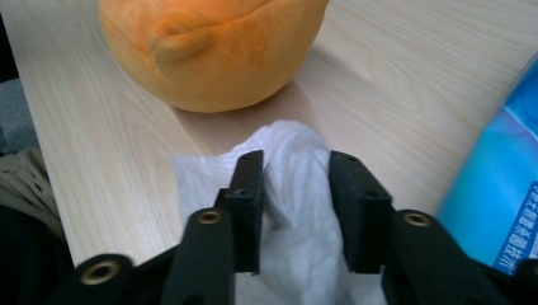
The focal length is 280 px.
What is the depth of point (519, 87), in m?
0.13
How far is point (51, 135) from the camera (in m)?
0.22
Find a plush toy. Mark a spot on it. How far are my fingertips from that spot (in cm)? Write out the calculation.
Where the fingertips would meet: pixel (290, 168), depth ≈ 11.2 cm
Plush toy: pixel (212, 52), depth ≈ 13.1 cm
Ahead = object depth - fingertip depth = 13.1 - 11.2 = 1.9 cm
Right of the fingertips ≈ -3.5 cm
Down from the fingertips ≈ -5.4 cm
Straight-line distance = √(ahead² + right² + down²) = √(1.9² + (-3.5)² + (-5.4)²) = 6.7 cm
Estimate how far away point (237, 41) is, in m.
0.13
